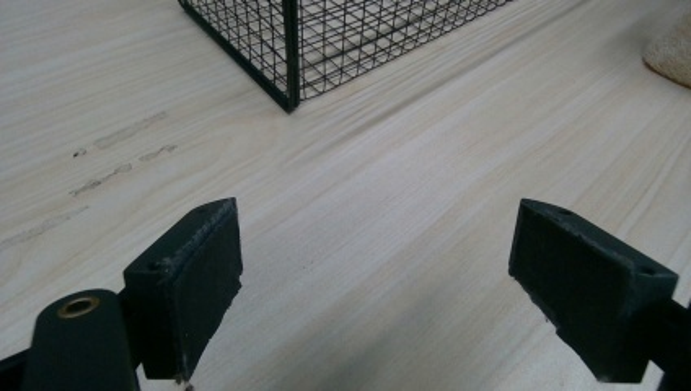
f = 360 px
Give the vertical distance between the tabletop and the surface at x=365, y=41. Around 0 mm.
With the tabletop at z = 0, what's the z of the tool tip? Around 53 mm.
